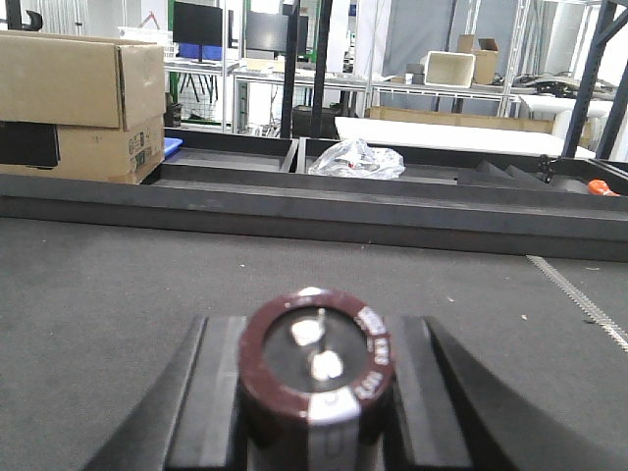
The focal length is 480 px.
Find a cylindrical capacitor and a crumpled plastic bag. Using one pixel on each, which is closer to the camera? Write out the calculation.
Cylindrical capacitor: at (316, 366), depth ≈ 8.8 cm
Crumpled plastic bag: at (355, 160), depth ≈ 152.8 cm
Depths: 8.8 < 152.8
Closer to the camera: cylindrical capacitor
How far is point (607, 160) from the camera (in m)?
1.78
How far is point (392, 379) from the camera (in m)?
0.09
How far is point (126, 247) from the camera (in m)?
0.75
